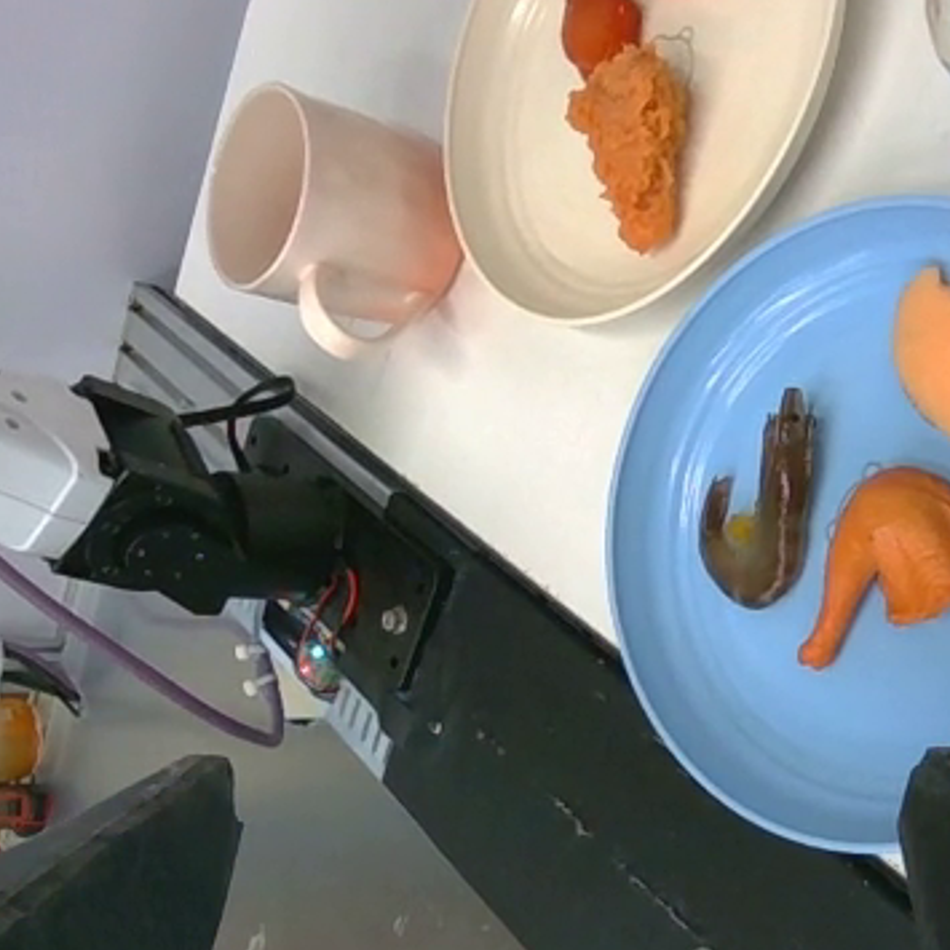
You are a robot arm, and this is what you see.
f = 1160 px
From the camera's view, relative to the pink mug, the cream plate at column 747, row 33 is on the right.
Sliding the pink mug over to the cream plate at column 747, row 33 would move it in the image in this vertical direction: up.
